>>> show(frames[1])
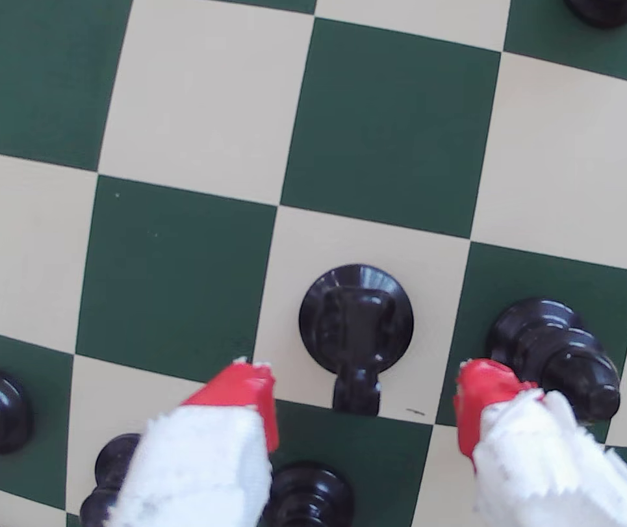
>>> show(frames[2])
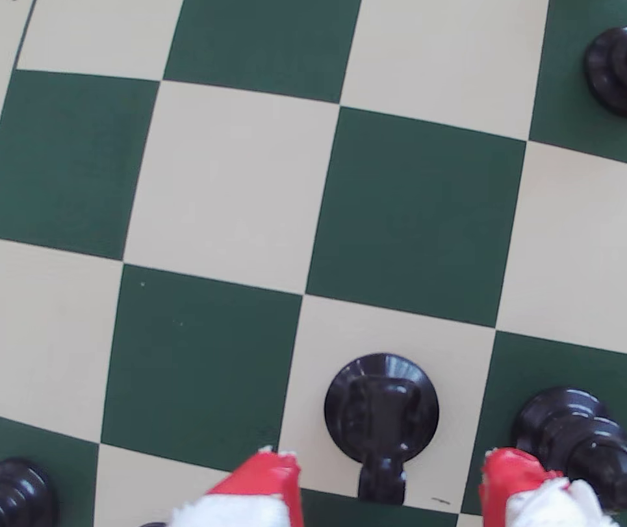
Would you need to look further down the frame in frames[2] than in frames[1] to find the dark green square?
yes
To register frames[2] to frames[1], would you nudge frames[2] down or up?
up
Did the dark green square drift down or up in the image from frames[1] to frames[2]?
down
